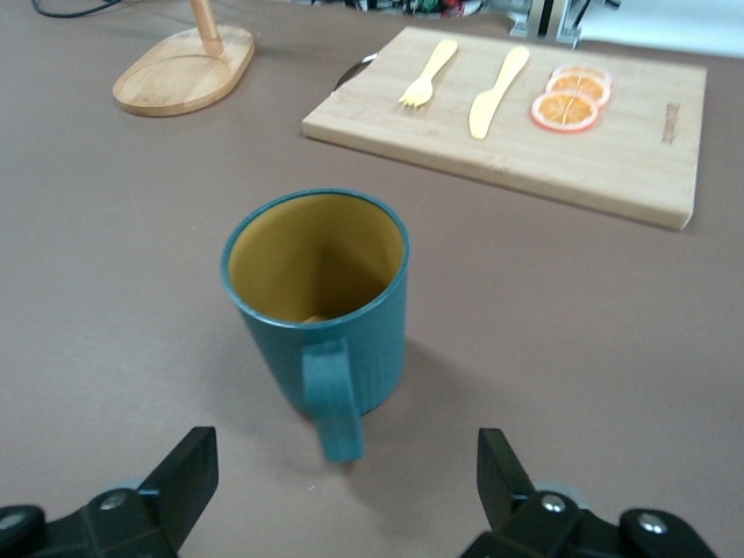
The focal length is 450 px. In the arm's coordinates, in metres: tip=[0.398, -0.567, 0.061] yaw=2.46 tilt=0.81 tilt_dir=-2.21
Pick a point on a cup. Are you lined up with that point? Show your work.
Cup: at (316, 262)
Spot straight below the gripper: (361, 507)
Error right in the image ≈ -0.022 m
Error up in the image ≈ 0.112 m
Image right, in the arm's axes = (cos(yaw), sin(yaw)) = (cos(2.46), sin(2.46)) = (-0.777, 0.630)
Image up, in the arm's axes = (-sin(yaw), cos(yaw)) = (-0.630, -0.777)
Move = error right × image right + error up × image up = -0.022 × (-0.777, 0.630) + 0.112 × (-0.630, -0.777) = (-0.053, -0.101) m
Goal = tip + move = (0.398, -0.567) + (-0.053, -0.101) = (0.345, -0.668) m
Distance to move = √((-0.053)² + (-0.101)²) = 0.114 m
Lined up (within 0.02 m)? 0.114 ≥ 0.02, so no
